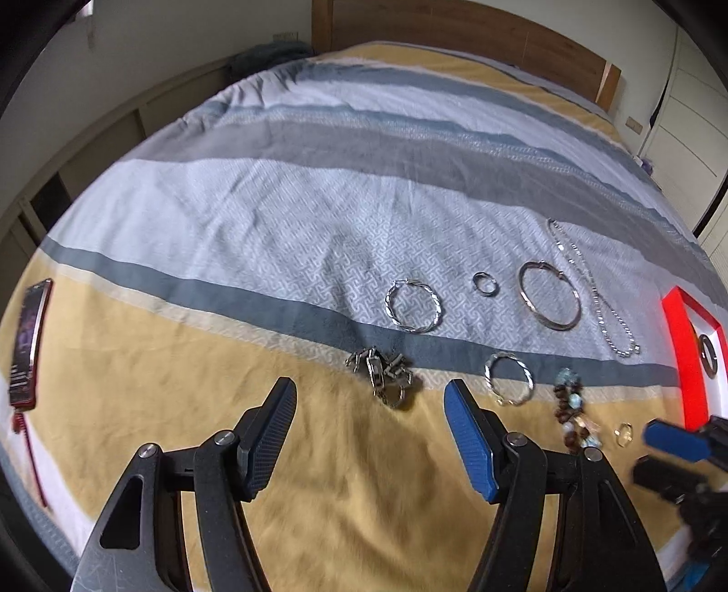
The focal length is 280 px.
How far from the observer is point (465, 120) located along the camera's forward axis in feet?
1.436

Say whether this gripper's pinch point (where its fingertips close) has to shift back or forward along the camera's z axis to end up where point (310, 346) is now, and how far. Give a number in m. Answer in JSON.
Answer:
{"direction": "forward", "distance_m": 0.034}

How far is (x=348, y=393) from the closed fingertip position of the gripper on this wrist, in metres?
0.028

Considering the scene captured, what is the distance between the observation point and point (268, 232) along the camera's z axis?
21.3 centimetres

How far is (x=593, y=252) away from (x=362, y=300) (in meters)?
0.276

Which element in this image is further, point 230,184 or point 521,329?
point 230,184

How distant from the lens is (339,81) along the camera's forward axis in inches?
23.93

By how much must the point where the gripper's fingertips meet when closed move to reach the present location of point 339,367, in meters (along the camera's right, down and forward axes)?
(-0.017, -0.002, 0.030)

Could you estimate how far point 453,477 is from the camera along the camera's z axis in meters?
0.132

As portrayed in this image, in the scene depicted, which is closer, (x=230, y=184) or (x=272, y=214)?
(x=272, y=214)

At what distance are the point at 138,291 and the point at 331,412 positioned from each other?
0.179m

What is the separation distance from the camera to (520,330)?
0.614ft

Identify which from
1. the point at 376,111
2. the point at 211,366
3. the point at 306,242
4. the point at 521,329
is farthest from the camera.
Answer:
the point at 376,111

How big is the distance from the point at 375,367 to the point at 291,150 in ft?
0.959

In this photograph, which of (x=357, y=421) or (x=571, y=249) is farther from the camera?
(x=571, y=249)

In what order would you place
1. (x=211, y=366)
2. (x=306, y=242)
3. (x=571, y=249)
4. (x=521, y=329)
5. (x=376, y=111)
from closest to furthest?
(x=211, y=366) < (x=521, y=329) < (x=306, y=242) < (x=571, y=249) < (x=376, y=111)

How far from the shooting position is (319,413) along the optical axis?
14.4 centimetres

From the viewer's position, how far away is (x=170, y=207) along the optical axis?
223 mm

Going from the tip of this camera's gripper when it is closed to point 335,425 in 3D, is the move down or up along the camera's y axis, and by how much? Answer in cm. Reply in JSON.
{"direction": "down", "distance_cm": 2.7}

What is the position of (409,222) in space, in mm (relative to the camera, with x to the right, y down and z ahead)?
(35, -78, 238)

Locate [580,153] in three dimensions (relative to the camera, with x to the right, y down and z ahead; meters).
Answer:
(0.531, -0.395, 0.472)

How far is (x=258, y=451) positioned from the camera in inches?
2.76

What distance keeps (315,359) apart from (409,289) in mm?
83

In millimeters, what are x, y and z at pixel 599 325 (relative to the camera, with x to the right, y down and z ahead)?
(208, 14, 191)

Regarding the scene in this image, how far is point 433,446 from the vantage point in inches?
5.56

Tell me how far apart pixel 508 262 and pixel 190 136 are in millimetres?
528

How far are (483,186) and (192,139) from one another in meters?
0.467
